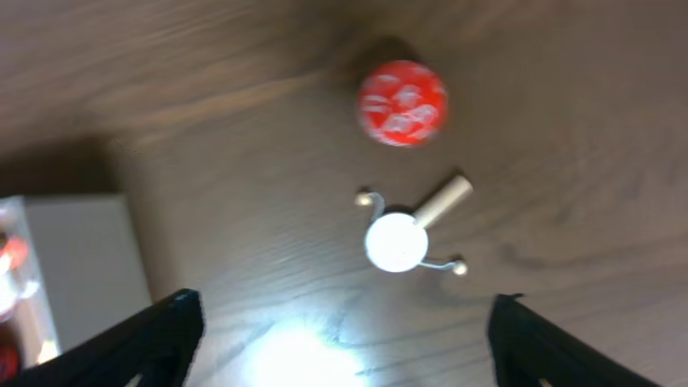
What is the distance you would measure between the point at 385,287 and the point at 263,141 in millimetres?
164

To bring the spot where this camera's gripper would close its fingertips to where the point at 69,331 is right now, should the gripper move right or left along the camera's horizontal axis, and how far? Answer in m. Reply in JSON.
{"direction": "left", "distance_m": 0.160}

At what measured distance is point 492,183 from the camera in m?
0.304

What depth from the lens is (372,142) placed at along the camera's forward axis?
0.300 m

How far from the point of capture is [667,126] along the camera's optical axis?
0.307 m

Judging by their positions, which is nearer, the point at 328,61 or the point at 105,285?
the point at 105,285

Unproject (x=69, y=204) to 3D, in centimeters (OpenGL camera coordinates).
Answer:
(-18.7, -0.9, -23.8)

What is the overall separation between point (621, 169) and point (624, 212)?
0.126 ft

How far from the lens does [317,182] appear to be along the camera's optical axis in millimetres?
300

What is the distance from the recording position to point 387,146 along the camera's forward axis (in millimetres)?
301

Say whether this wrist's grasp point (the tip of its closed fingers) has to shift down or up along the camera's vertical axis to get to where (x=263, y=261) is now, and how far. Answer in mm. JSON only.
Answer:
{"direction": "down", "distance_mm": 25}

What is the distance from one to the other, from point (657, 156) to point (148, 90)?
448mm

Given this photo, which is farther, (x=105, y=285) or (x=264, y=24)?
(x=264, y=24)

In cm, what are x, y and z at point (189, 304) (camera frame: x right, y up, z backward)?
(-3.9, -2.9, -9.0)

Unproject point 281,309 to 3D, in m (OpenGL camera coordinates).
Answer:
(-0.051, -0.101, -0.300)

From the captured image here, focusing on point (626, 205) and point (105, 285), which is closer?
point (105, 285)

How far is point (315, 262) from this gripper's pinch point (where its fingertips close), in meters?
0.208

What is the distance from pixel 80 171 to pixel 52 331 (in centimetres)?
15.1

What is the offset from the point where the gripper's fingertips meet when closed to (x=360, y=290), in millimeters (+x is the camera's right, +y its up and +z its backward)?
(17, -51, -207)

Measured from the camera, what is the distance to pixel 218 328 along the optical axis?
0.980 ft

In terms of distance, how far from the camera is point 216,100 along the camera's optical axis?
0.296 meters

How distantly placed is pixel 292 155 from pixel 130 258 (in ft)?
0.525

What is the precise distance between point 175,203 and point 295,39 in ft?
0.570

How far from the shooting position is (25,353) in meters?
0.291

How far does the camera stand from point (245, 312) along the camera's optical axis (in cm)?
29.9
